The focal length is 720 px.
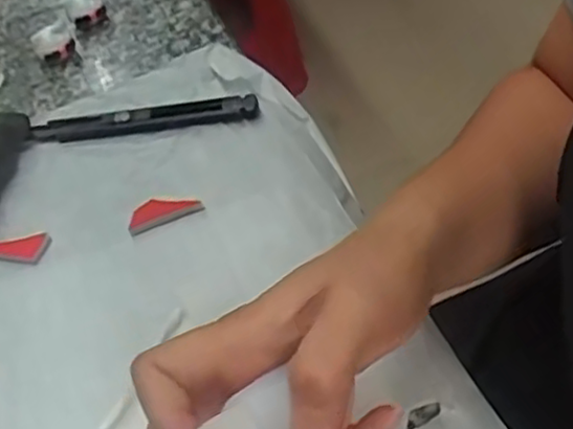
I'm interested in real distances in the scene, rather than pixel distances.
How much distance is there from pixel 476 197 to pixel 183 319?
14.4 cm

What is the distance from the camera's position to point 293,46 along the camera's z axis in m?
1.563

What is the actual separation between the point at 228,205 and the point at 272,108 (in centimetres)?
7.5

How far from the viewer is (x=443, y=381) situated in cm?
30.6

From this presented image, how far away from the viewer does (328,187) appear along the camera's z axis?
0.378 meters

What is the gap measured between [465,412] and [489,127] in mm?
141

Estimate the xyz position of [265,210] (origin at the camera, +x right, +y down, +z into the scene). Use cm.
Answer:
(-1.1, -0.2, 36.9)

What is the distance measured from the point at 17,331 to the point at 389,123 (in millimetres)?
1473

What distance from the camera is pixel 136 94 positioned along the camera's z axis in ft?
1.404

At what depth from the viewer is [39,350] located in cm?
33.0

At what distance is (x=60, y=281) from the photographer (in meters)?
0.354

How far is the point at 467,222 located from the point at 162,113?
0.202m

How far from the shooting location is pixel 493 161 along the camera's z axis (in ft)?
1.053

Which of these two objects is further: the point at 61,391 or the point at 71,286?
the point at 71,286

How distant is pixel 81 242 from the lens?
372mm

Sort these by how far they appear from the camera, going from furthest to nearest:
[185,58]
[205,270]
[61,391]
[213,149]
1. [185,58]
2. [213,149]
3. [205,270]
4. [61,391]

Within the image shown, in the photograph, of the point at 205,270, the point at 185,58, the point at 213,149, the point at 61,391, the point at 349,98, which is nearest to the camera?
the point at 61,391

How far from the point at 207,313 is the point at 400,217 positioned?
0.389ft

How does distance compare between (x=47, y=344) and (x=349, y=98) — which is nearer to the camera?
(x=47, y=344)

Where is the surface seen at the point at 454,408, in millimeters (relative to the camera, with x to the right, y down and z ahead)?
(70, 81, 298)

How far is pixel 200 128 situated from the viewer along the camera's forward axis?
1.341ft

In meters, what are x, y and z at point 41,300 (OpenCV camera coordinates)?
(-0.118, 0.042, 0.347)

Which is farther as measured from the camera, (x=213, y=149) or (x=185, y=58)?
(x=185, y=58)
